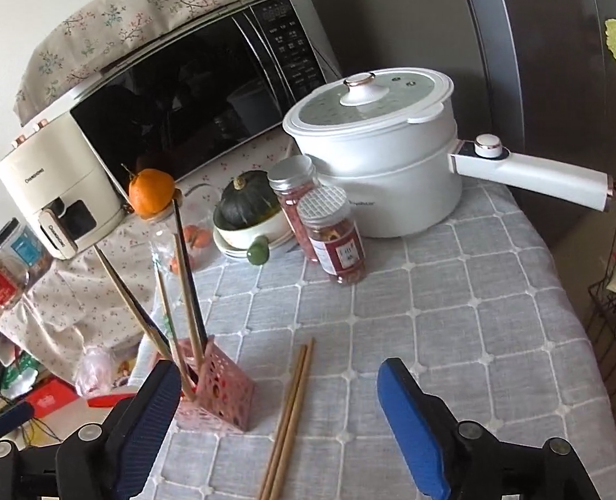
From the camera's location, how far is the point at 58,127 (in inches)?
19.98

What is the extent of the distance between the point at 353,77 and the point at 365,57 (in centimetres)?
40.3

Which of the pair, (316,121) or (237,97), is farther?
(237,97)

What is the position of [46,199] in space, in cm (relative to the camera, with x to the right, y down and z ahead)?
(-52.6, -11.6, 53.1)

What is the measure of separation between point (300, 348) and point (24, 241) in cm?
68.1

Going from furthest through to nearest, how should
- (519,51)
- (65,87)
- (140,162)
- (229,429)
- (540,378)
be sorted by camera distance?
(140,162) → (65,87) → (519,51) → (229,429) → (540,378)

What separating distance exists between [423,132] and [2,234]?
2.807 feet

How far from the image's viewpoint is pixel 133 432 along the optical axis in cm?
7.3

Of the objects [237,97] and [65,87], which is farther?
[237,97]

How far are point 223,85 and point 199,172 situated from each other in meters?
0.184

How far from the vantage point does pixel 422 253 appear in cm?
41.4

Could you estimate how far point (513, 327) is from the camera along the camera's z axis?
0.297 meters

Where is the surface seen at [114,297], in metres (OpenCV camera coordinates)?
(-0.441, 0.104, 0.678)

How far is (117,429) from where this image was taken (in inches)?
2.79

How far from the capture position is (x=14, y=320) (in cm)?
58.4

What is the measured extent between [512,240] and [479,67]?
11.46 inches

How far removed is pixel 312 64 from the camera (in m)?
0.567

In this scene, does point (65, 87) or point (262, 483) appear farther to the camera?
point (65, 87)

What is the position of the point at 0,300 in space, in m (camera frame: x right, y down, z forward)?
(-0.740, 0.107, 0.558)

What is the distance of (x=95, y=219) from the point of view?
61.0 cm

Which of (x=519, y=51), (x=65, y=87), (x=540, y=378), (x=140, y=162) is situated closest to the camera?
(x=540, y=378)

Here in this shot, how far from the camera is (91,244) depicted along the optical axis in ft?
2.045

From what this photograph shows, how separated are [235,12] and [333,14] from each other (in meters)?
0.340
